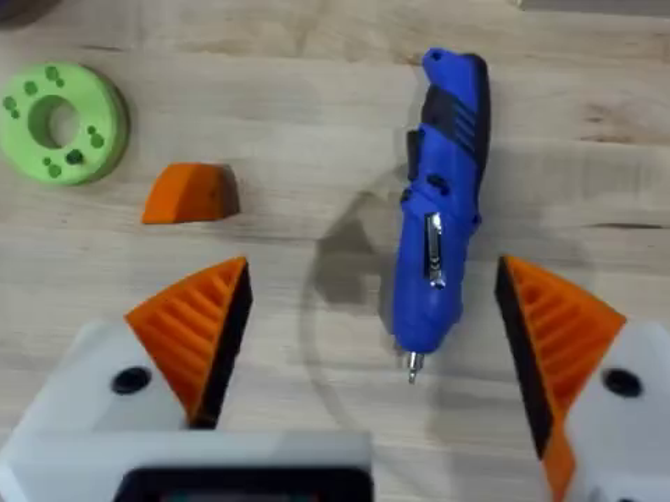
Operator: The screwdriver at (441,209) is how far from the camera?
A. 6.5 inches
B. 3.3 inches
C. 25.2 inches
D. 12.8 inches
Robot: D.
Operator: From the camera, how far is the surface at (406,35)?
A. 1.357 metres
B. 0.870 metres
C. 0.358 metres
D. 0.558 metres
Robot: C.
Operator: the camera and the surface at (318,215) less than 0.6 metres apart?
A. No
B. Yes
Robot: B.
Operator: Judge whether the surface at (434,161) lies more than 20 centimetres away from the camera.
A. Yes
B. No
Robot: A.
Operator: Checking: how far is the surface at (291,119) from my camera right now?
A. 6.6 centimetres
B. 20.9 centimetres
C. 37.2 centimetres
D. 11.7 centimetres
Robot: C.
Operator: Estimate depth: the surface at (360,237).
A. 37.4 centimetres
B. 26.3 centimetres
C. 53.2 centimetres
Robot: A.
